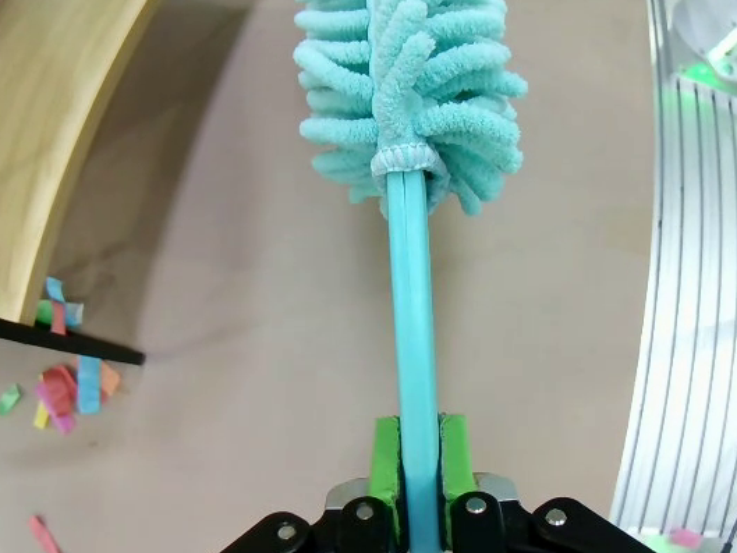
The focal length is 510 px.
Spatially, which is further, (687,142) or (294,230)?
(687,142)

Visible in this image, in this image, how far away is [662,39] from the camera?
23.55 inches

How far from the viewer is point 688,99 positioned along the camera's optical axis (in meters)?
0.569

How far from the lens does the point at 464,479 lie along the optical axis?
113mm

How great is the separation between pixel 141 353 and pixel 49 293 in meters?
0.103

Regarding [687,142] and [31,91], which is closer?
[31,91]

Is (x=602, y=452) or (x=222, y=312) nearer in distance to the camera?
(x=602, y=452)

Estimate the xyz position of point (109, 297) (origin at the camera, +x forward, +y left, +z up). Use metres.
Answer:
(0.406, 0.229, -0.016)

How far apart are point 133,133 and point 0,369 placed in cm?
26.8

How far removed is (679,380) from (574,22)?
40.4 cm

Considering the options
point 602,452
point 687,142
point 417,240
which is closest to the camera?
point 417,240

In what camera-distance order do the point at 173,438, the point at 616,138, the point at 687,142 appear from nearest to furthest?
the point at 173,438 → the point at 616,138 → the point at 687,142

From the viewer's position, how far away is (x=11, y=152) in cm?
26.2

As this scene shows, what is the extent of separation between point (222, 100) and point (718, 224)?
587 millimetres

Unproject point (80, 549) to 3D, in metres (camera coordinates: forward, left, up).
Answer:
(0.353, 0.262, -0.239)

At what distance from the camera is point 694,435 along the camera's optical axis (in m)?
0.467

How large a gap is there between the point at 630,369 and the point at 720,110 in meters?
0.469

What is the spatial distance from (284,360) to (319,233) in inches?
4.10

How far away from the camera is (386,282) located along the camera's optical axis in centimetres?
39.0

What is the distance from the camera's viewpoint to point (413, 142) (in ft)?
0.422

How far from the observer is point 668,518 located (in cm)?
44.4

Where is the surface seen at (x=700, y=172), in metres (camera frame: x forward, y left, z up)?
(0.544, -0.423, 0.140)

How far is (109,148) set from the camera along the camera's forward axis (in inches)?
17.49
